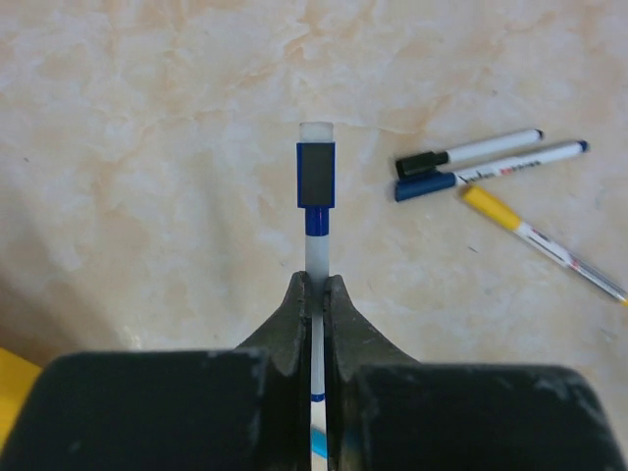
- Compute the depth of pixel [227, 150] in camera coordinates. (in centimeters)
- about 24.6 centimeters
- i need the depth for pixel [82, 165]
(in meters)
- about 0.237 meters
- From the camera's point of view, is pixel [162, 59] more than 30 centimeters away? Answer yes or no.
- no
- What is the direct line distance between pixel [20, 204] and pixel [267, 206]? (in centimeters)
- about 15.2 centimeters
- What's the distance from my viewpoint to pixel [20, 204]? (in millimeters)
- about 234 millimeters
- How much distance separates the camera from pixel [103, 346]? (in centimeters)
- about 23.8 centimeters
